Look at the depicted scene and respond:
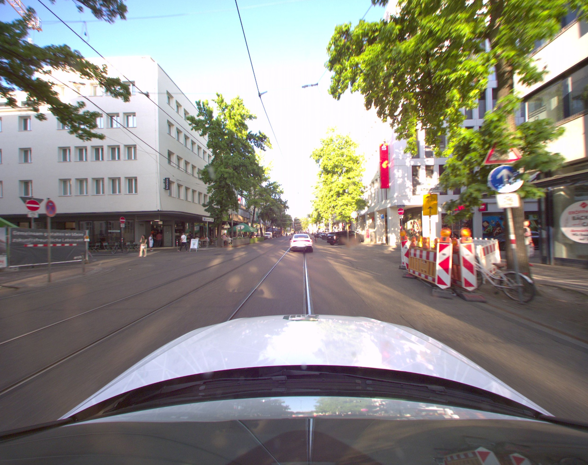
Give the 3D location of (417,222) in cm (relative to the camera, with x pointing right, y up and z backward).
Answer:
(1293, 91, -2379)

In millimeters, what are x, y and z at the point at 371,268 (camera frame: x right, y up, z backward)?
(3080, -1550, -9239)

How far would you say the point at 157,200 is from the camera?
2129cm

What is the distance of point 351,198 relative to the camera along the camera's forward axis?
26353 mm

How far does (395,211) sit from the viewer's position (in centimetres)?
2200

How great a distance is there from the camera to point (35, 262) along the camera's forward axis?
10903 millimetres

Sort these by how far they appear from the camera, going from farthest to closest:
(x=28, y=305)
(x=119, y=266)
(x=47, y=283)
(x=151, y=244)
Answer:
(x=151, y=244) > (x=119, y=266) > (x=47, y=283) > (x=28, y=305)

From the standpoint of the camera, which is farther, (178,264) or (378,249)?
(378,249)

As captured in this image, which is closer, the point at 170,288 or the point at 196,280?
the point at 170,288

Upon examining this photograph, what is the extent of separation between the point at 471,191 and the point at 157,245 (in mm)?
27712

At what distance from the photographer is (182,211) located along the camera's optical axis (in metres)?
25.5

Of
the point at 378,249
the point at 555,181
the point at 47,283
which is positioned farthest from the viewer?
the point at 378,249

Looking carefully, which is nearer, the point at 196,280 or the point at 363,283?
the point at 363,283

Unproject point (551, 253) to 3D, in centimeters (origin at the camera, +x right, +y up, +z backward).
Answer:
(963, -84, -838)

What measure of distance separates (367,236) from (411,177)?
8.93m

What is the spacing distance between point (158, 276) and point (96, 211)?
19662 millimetres

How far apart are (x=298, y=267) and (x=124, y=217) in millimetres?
20819

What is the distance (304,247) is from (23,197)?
28.7 m

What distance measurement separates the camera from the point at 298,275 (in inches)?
312

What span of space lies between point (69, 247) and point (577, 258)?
75.6ft

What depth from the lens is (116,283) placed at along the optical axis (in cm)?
736

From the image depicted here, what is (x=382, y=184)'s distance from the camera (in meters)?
21.2

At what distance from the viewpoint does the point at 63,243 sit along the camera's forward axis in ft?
40.1
